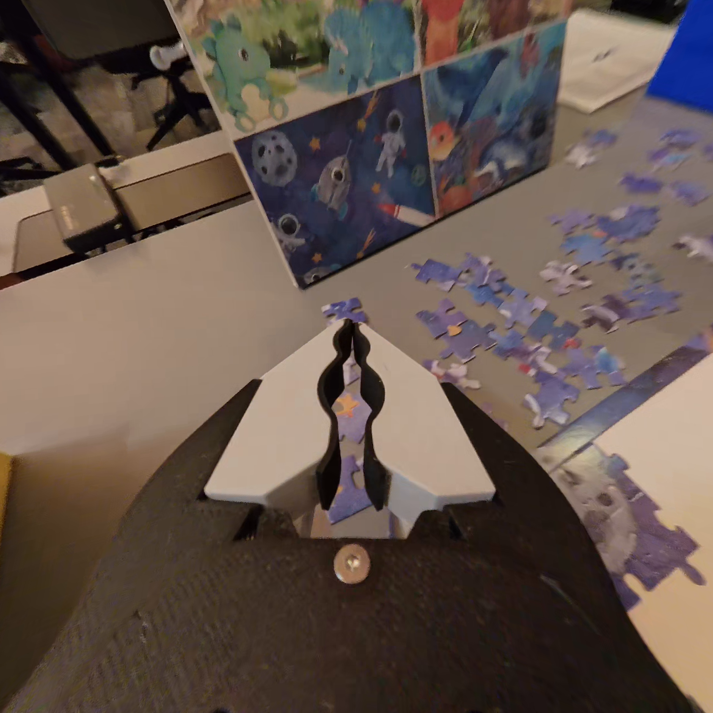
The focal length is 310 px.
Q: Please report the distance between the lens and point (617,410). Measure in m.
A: 0.194
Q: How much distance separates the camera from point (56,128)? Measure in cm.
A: 207.3
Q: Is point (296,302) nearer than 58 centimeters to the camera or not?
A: yes
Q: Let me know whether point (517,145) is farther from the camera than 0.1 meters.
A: yes
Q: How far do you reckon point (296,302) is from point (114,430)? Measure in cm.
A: 16.1
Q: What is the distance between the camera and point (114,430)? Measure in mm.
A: 216
